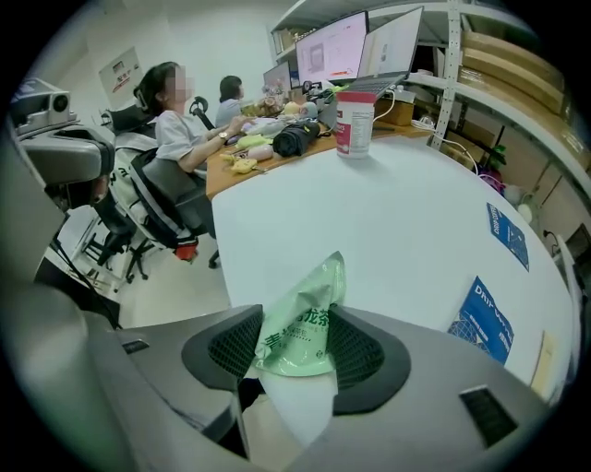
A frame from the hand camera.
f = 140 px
Determine whether pixel column 289, row 236 is located at a distance greater than 30 cm from the camera. -> no
how far is pixel column 186, row 286 from pixel column 392, row 172 in real life -> 138.4 cm
How much further from the lens than pixel column 360, row 159 is pixel column 186, row 286? -> 73.3 cm
Which is closer: pixel column 220, row 151, pixel column 290, row 181? -> pixel column 290, row 181
Where along the depth axis is pixel column 356, row 135, counting from the camera? -> 17.6 cm
I want to know how far pixel column 392, row 172 is from the camera. -> 18.7 cm
Please compute the straight-line distance between pixel column 220, row 151 and pixel column 289, row 236. -> 46.1 cm
